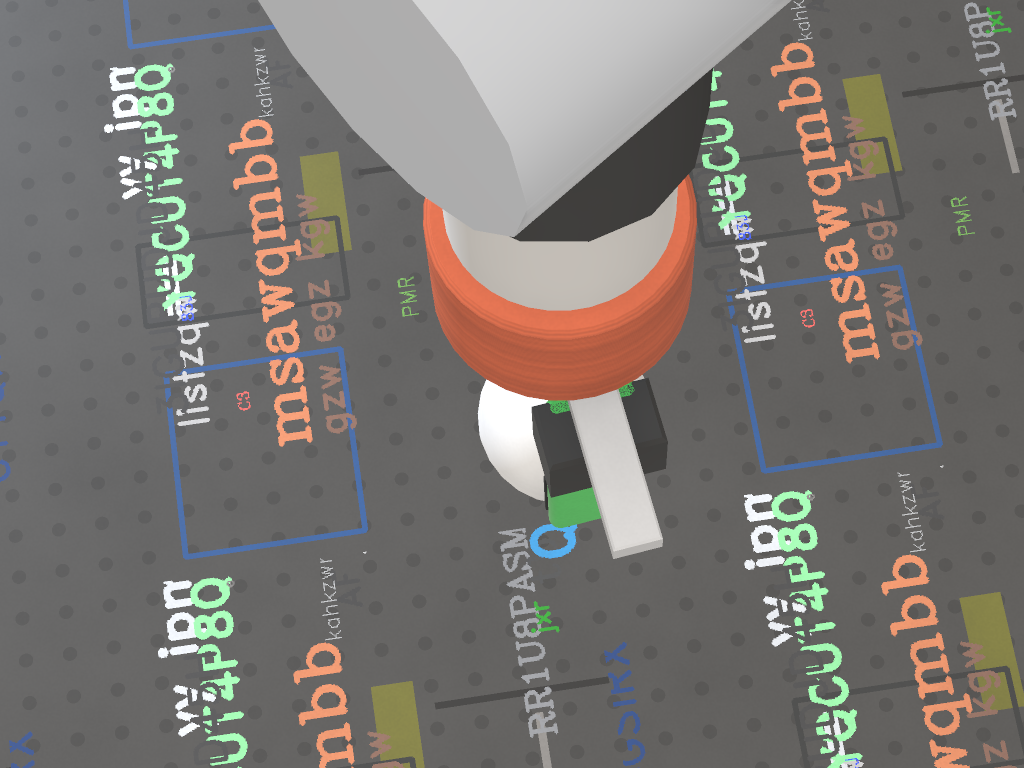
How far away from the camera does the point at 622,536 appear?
0.550 meters

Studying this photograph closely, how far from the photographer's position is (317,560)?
2.477ft

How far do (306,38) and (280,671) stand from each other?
0.332 m

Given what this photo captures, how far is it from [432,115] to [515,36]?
3.0cm

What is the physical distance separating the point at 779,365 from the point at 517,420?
0.551 feet

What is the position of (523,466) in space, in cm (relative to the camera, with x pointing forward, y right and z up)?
(63.2, 0.3, -2.0)

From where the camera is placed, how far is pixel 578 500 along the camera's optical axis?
0.618 meters

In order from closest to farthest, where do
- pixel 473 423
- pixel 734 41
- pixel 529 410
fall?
pixel 734 41 < pixel 529 410 < pixel 473 423

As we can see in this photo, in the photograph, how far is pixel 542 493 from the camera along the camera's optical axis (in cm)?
63.7

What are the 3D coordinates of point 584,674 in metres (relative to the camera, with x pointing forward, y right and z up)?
(0.741, 0.021, -0.084)

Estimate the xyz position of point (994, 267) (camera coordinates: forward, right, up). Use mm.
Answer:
(786, 148, 36)

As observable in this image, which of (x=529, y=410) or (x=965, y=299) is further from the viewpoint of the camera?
(x=965, y=299)

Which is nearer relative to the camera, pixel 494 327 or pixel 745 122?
pixel 494 327

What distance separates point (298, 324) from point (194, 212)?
51 millimetres

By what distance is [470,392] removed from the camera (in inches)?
30.47

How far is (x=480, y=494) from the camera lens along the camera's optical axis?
0.762m

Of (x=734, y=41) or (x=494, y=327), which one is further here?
(x=494, y=327)

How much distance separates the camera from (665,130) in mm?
462

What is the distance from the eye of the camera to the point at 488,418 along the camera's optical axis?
636 millimetres

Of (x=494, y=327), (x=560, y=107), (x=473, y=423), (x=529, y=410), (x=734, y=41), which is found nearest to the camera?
(x=560, y=107)

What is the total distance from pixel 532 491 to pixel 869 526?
15.5 centimetres

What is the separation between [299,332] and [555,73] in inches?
15.42

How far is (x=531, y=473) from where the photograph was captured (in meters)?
0.632
